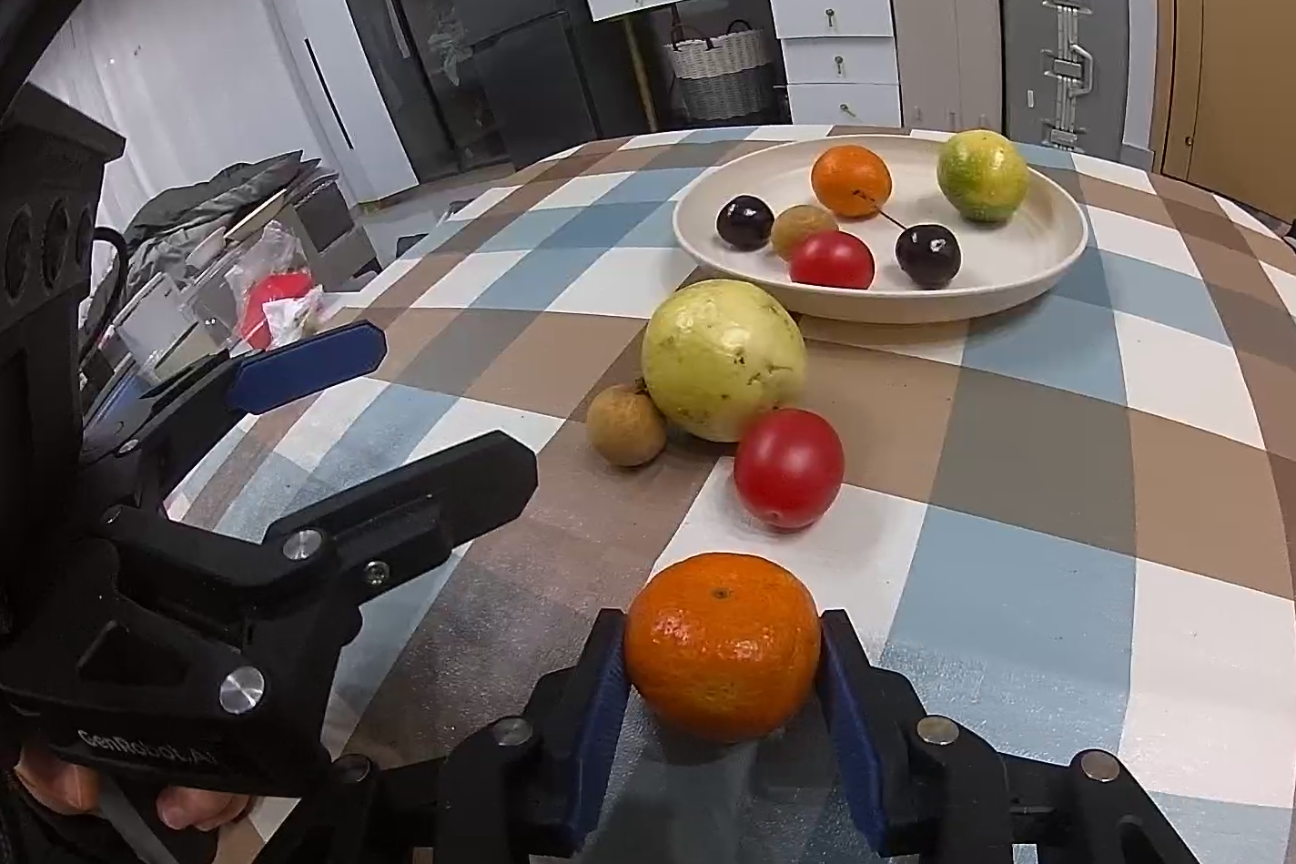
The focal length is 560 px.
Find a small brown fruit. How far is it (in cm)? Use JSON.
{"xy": [626, 425], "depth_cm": 18.7}
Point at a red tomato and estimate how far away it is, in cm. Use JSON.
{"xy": [788, 467], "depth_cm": 15.9}
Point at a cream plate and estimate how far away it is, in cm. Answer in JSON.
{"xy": [1042, 275], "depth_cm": 19.1}
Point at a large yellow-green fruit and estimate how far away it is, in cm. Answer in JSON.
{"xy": [722, 359], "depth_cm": 16.6}
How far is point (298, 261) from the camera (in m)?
0.692
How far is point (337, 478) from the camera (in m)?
0.245
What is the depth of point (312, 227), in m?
1.359
